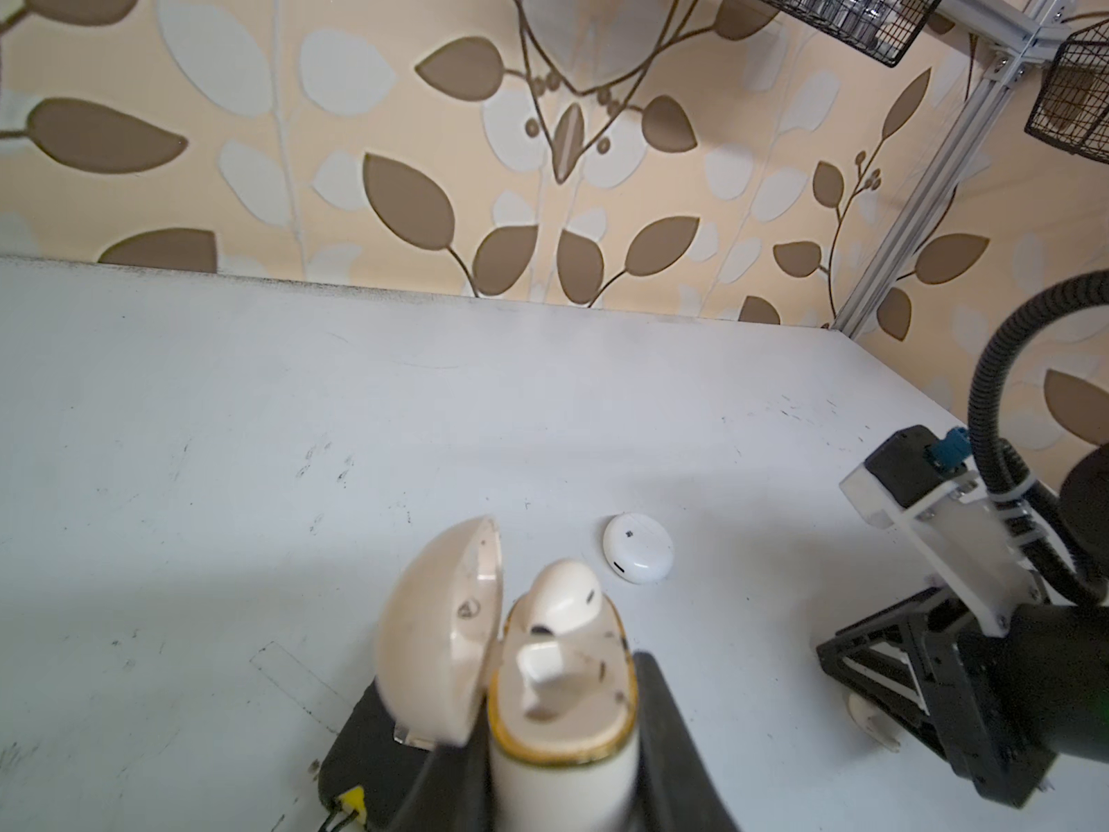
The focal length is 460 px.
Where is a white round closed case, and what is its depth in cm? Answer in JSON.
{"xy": [638, 555], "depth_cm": 30.1}
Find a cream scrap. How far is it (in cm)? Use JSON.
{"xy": [871, 713], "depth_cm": 27.4}
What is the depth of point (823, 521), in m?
0.41
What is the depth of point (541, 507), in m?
0.34
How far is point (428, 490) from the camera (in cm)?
32.4
